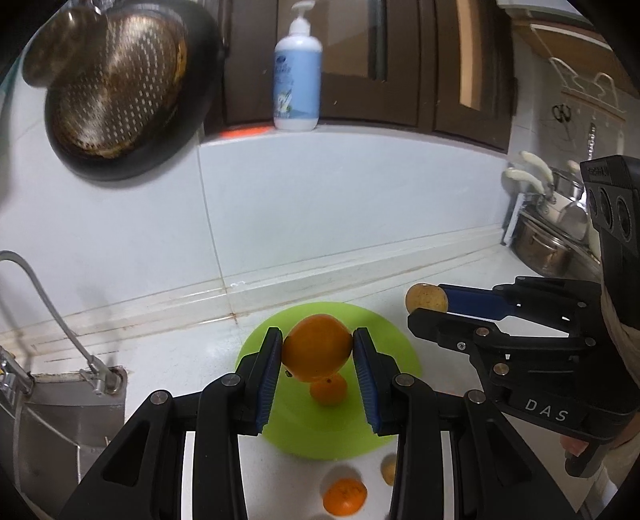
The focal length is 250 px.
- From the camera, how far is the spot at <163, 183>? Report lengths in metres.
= 0.230
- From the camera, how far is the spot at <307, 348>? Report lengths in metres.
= 0.106
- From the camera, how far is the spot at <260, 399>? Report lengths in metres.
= 0.072
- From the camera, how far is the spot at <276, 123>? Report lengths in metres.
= 0.269
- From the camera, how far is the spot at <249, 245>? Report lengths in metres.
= 0.322
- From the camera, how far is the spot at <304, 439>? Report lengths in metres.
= 0.202
